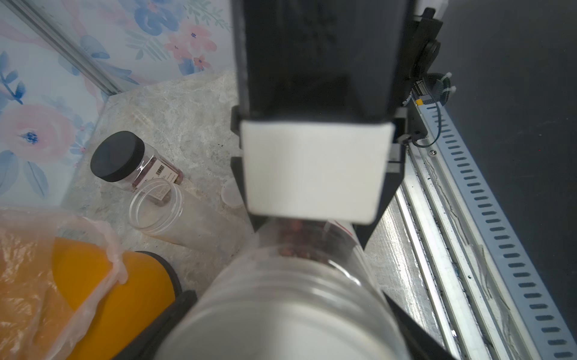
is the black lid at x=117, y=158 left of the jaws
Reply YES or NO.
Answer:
YES
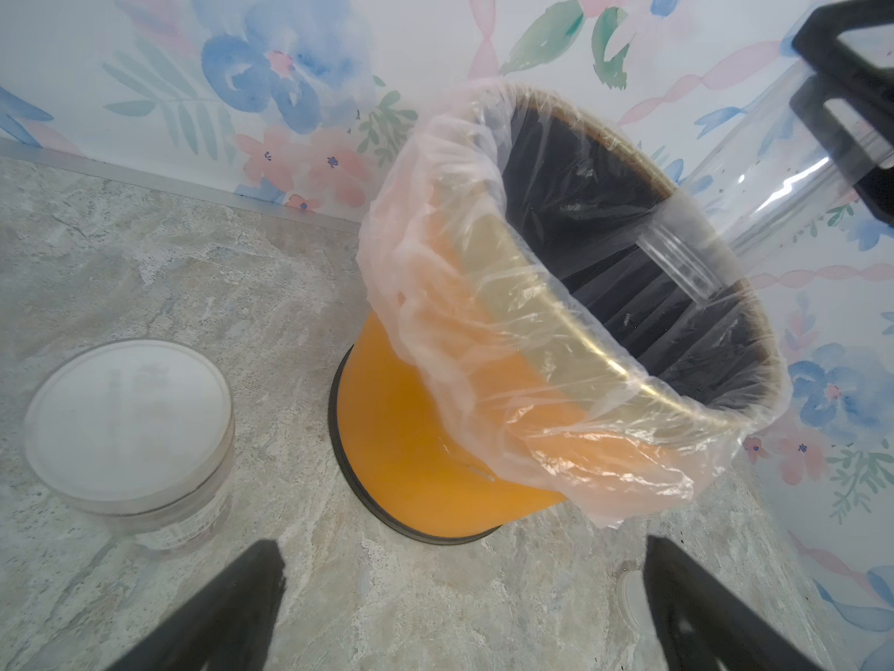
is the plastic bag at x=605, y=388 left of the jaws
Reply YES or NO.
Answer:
NO
